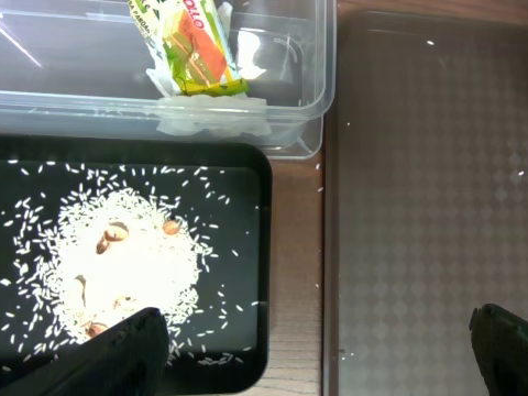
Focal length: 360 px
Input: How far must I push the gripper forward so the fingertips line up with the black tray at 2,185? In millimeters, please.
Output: 196mm
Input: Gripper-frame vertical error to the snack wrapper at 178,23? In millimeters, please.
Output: 73mm up
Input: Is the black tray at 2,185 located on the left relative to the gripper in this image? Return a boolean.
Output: true
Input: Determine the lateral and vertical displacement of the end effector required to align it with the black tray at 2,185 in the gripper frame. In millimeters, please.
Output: 260mm left, 47mm down
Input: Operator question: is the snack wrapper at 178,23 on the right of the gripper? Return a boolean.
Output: false
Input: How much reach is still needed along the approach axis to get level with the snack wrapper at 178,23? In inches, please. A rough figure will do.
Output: 8in
